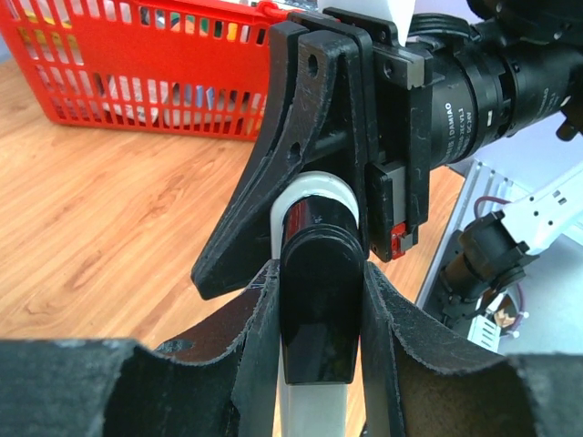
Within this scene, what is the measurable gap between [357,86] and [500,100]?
0.246ft

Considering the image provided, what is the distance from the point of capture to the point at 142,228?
20.42 inches

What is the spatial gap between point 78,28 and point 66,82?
0.291 ft

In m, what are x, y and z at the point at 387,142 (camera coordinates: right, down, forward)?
(0.039, -0.031, 0.158)

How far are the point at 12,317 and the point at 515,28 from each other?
501 mm

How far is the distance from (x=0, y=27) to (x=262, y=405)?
52.4cm

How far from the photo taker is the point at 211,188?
0.58 m

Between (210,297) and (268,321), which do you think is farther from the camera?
(210,297)

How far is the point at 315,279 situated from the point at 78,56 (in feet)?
1.60

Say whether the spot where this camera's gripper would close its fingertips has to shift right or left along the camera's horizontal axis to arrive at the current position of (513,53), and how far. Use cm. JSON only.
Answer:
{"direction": "right", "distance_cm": 8.6}

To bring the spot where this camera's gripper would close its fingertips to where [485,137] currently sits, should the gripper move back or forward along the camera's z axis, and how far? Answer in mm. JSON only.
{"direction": "forward", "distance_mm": 25}

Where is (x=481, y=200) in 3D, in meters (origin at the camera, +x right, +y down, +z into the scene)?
(0.342, -0.032, 0.681)

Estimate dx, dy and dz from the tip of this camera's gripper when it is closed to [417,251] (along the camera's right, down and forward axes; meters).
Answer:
(0.185, 0.033, 0.451)

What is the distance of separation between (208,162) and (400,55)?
507 millimetres

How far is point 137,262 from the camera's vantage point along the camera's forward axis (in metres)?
0.49

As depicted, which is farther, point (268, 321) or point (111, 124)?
point (111, 124)

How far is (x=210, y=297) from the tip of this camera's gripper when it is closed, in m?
0.06

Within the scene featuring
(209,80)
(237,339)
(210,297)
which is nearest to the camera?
(237,339)

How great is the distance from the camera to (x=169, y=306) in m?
0.47

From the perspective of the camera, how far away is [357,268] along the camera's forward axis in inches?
4.79

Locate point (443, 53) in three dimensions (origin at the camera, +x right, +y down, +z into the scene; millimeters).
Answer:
(66, -71, 165)

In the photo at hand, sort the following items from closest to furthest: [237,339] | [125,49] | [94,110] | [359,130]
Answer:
[237,339]
[359,130]
[125,49]
[94,110]

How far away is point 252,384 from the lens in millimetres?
77

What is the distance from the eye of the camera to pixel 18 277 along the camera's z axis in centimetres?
45.1

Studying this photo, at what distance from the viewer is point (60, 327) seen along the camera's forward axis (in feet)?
1.42

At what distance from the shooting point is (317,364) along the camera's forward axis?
134 mm
